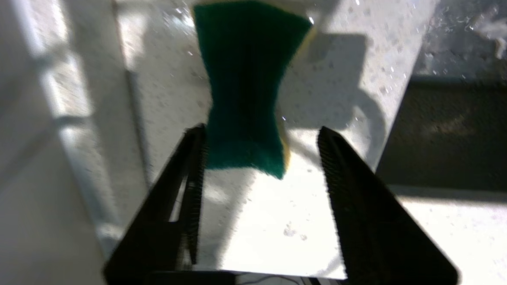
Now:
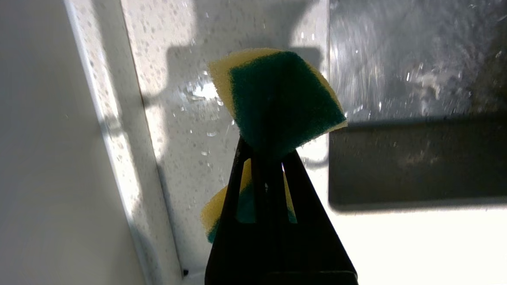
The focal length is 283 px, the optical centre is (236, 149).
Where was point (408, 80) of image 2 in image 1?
[472, 27]
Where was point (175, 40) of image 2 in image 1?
out of view
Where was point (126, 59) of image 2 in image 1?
out of view
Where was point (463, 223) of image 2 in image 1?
out of view
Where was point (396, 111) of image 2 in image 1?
[445, 67]
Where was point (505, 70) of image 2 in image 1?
out of view
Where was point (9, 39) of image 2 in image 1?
out of view
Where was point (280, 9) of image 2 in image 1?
out of view
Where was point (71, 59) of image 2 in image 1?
out of view
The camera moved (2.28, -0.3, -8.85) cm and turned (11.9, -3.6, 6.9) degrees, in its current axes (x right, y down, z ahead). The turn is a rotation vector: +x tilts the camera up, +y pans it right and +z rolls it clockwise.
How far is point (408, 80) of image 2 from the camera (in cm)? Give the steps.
Match in image 1: (472, 27)
Lens distortion: too large to triangulate
Depth by eye ≈ 42.8 cm
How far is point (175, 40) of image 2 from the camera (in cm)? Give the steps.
Match in image 1: out of view, so can't triangulate
Depth by eye ≈ 22.7 cm
